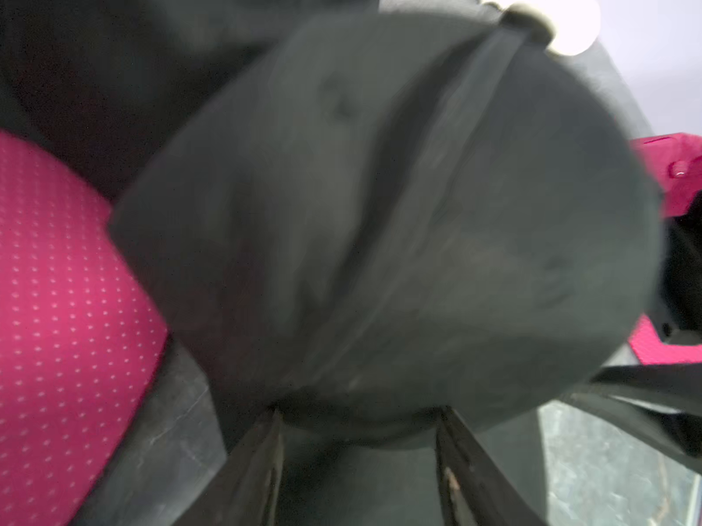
- Depth reading at pixel (155, 361) (millimeters)? Digits only.
= 113
- what depth is pixel (173, 445) at
(in millimeters) Digits only.
= 119
- What depth does the camera see pixel (92, 426) at (millimeters)? Digits only.
= 100
- So how far away from us is pixel (80, 362) in this picture (millimeters)? Digits only.
= 102
- Tell me if pixel (66, 214) is beyond 200 millimeters from the camera.
= No.
- How far away from the viewer does pixel (94, 290) sit (millimeters)? Digits only.
= 110
- How far from pixel (173, 445) is pixel (80, 362) (millimeters)? Digits only.
= 46
- How far from the camera would you say pixel (110, 363) is (millimeters)? Digits only.
= 106
